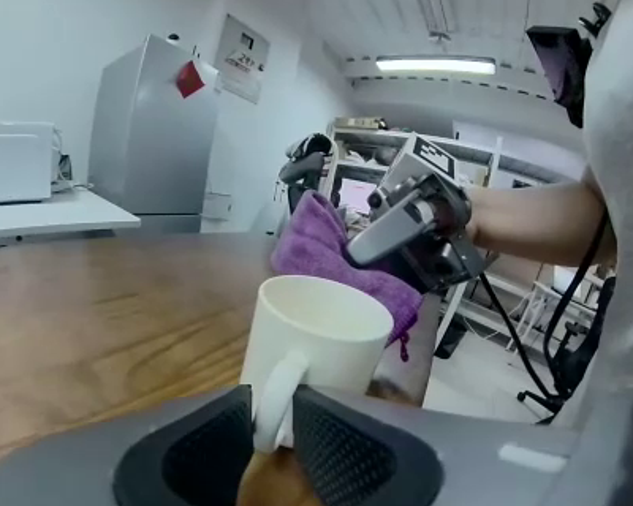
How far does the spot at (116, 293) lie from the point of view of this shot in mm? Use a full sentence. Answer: The spot at (116, 293) has a depth from the camera of 233 millimetres.
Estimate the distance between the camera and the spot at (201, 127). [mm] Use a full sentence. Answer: The photo places the spot at (201, 127) at a depth of 1187 millimetres.
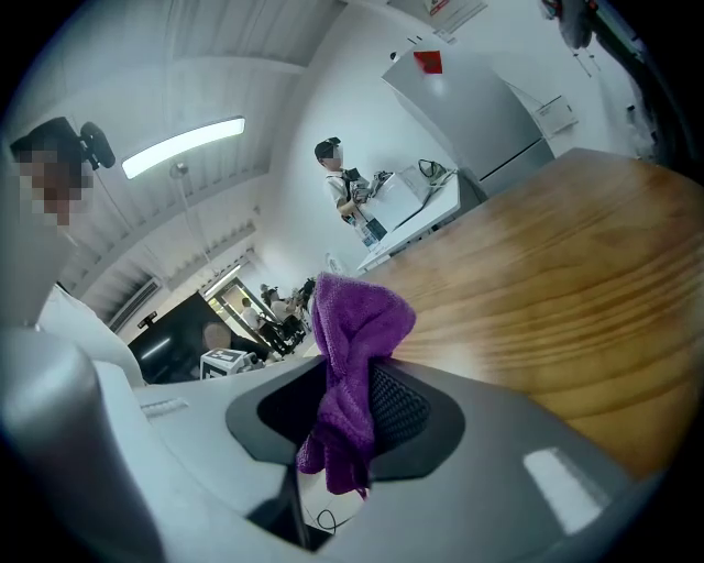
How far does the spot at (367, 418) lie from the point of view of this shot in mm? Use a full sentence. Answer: The spot at (367, 418) has a depth from the camera of 83 millimetres.
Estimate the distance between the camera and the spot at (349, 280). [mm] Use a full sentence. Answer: The photo places the spot at (349, 280) at a depth of 106 millimetres.
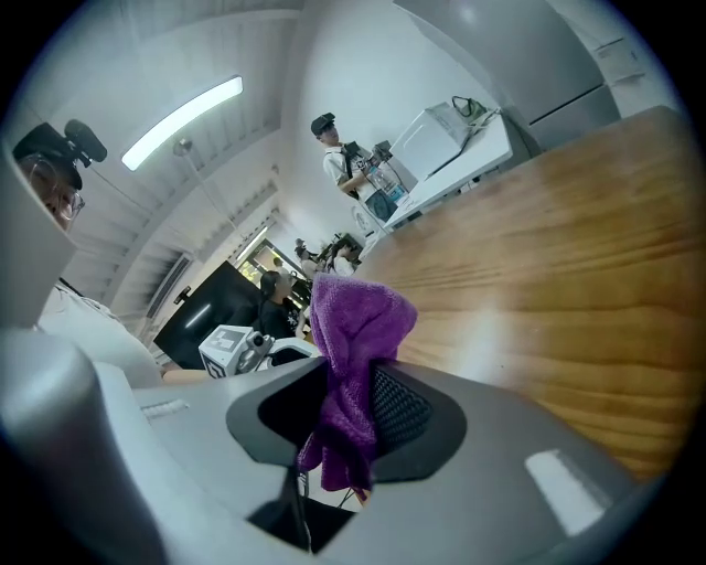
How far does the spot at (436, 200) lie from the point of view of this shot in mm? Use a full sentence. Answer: The spot at (436, 200) has a depth from the camera of 529 millimetres.
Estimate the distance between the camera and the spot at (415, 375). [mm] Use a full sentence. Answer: The photo places the spot at (415, 375) at a depth of 70 millimetres.
